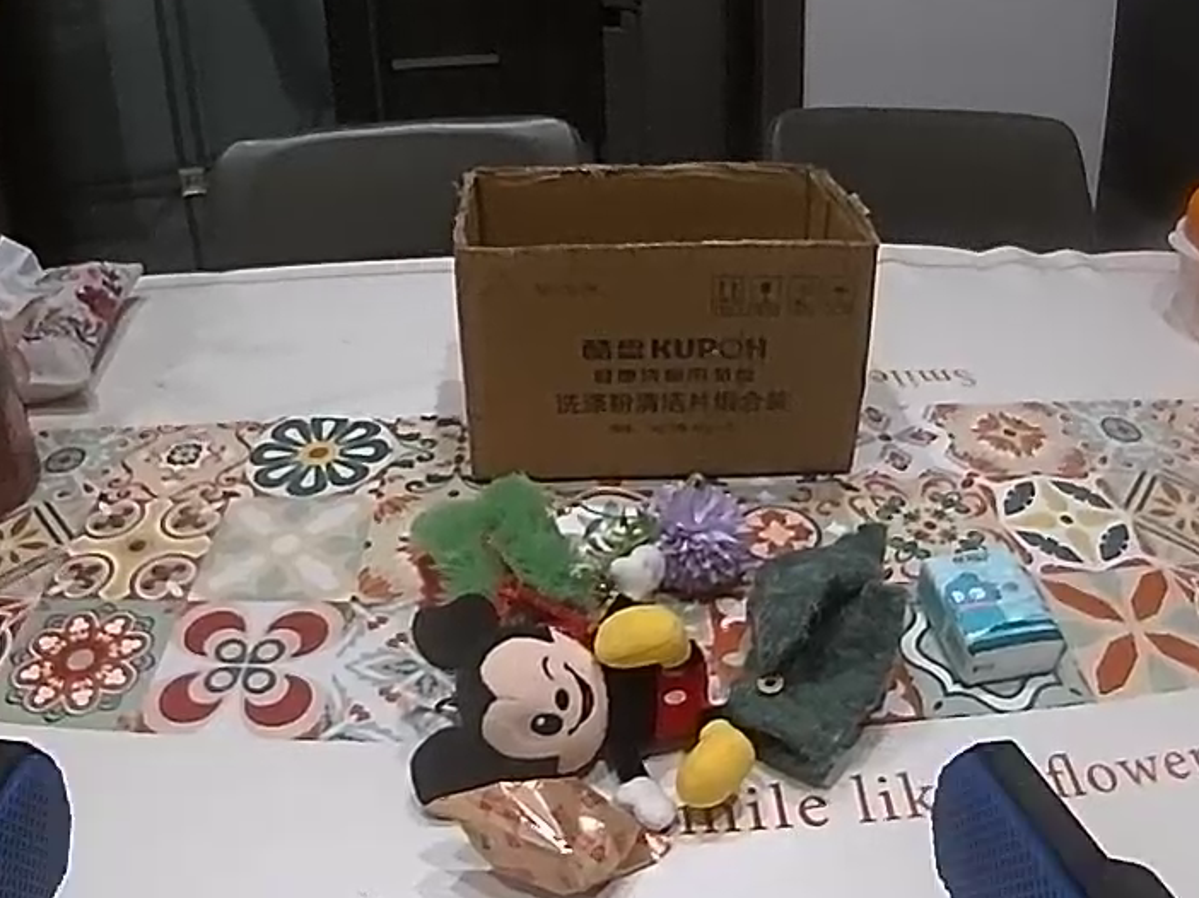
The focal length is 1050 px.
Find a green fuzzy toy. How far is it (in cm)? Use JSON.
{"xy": [506, 540], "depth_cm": 49.7}
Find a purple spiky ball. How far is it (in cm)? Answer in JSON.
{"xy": [702, 540], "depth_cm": 50.8}
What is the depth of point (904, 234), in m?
0.976
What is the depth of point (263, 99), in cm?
182.6
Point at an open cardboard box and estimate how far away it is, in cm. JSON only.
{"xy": [668, 344], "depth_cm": 57.7}
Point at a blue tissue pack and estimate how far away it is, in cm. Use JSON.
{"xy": [993, 634], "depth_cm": 45.2}
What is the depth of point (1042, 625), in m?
0.452
